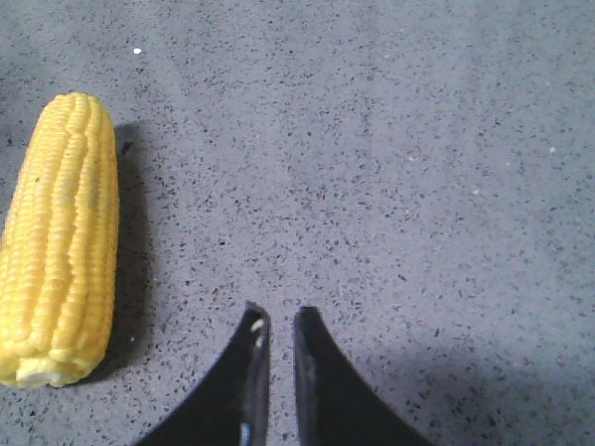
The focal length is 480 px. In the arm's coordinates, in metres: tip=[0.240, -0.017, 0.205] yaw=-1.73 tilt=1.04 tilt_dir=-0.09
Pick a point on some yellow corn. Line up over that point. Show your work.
Yellow corn: pixel (49, 308)
Where the gripper would land: (314, 439)
Gap right in the picture ≈ -0.093 m
Gap up in the picture ≈ 0.040 m
Picture right, in the arm's axes = (cos(yaw), sin(yaw)) = (cos(-1.73), sin(-1.73)) = (-0.159, -0.987)
Picture up, in the arm's axes = (-sin(yaw), cos(yaw)) = (0.987, -0.159)
Move = gap right × picture right + gap up × picture up = -0.093 × (-0.159, -0.987) + 0.040 × (0.987, -0.159) = (0.054, 0.085) m
New position = tip + move = (0.240, -0.017) + (0.054, 0.085) = (0.294, 0.068) m
Distance to move = √(0.054² + 0.085²) = 0.101 m
Already lined up (within 0.02 m)? 0.101 ≥ 0.02, so no
